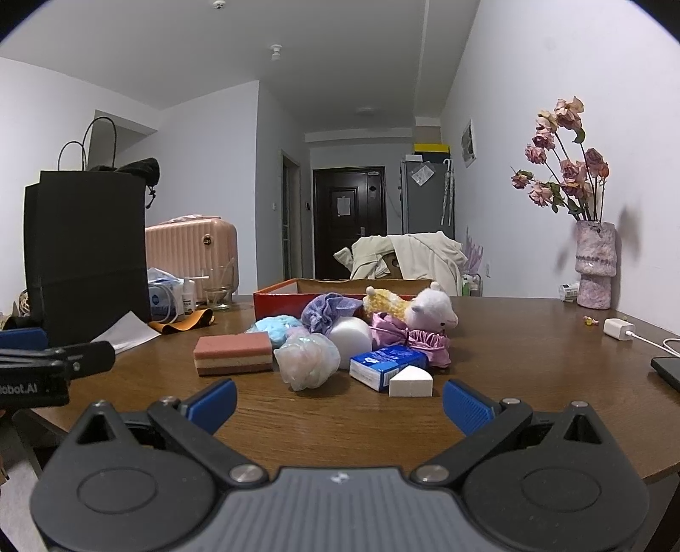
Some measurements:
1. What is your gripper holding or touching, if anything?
Nothing
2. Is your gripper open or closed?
Open
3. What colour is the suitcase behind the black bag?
Pink
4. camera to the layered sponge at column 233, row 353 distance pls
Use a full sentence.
The layered sponge at column 233, row 353 has a depth from the camera of 36.7 centimeters.
